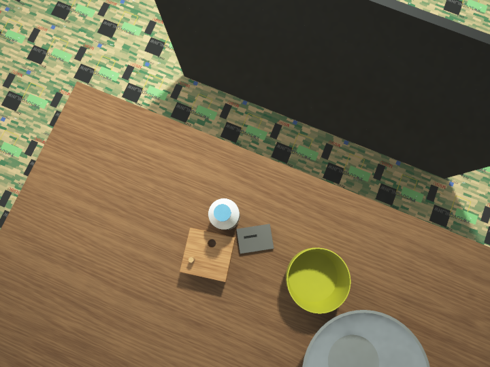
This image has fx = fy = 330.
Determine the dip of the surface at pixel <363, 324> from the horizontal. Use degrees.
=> 46°
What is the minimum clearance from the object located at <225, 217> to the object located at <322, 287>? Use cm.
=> 12.7 cm
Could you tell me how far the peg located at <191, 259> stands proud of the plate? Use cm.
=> 2.0 cm
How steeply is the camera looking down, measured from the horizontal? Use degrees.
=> 82°
